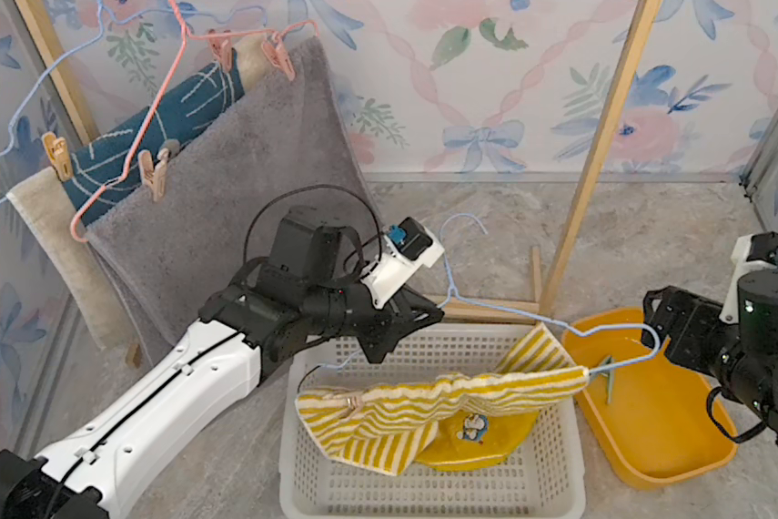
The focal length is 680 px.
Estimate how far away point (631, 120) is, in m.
1.185
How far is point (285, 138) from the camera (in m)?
0.847
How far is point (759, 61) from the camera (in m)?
1.084
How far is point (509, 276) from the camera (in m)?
1.101
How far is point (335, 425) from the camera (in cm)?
79.3
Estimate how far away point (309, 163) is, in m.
0.947
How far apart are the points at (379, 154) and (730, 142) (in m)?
0.626
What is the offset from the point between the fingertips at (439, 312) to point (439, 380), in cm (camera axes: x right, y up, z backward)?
-0.3, -6.7, 4.9
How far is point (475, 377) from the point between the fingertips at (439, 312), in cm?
9.4
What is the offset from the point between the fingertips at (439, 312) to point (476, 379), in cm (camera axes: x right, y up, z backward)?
3.5, -6.4, 6.4
